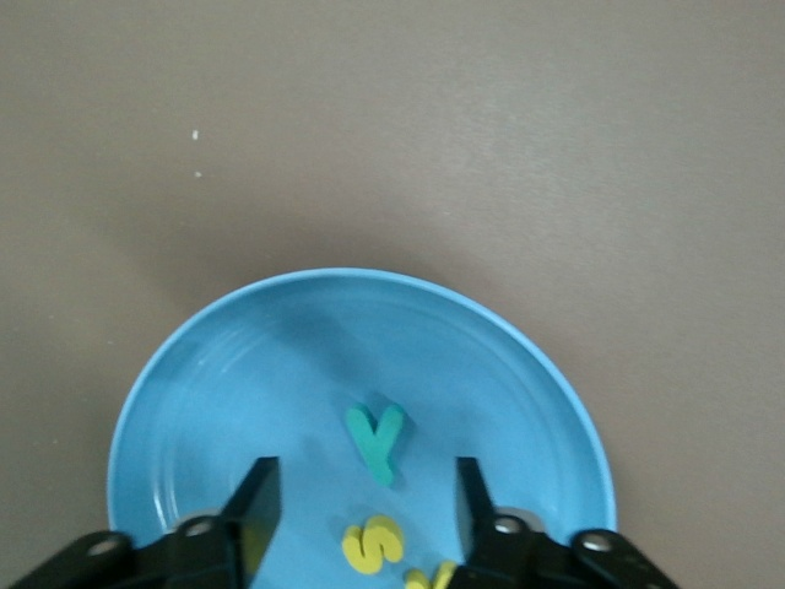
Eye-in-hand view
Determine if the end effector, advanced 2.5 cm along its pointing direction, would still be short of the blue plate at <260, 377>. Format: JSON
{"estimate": true}

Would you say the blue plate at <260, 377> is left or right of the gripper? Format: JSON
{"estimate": "left"}

